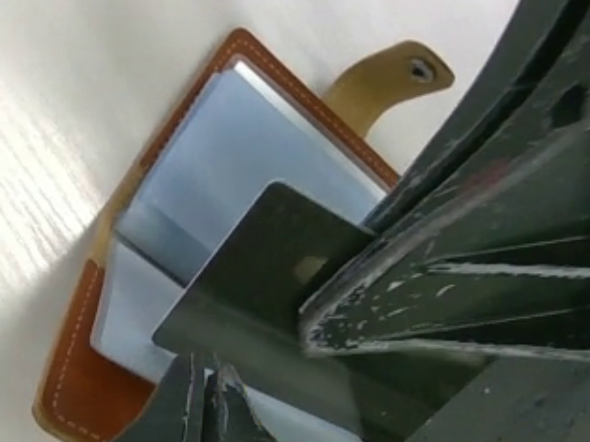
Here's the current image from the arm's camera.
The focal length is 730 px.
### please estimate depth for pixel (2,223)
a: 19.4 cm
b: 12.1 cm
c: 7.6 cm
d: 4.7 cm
a: 19.4 cm

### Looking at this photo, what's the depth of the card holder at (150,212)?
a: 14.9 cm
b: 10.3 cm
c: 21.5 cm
c: 21.5 cm

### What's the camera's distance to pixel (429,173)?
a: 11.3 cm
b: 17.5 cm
b: 17.5 cm

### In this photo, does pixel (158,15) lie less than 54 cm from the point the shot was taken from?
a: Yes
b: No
a: Yes

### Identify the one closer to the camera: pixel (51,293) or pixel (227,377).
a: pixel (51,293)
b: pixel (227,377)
b: pixel (227,377)

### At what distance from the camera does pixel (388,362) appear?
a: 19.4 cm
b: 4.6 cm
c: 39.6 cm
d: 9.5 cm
a: 19.4 cm

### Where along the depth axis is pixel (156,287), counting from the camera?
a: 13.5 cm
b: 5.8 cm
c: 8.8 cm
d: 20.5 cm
d: 20.5 cm

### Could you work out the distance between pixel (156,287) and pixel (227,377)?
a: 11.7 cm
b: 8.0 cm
b: 8.0 cm

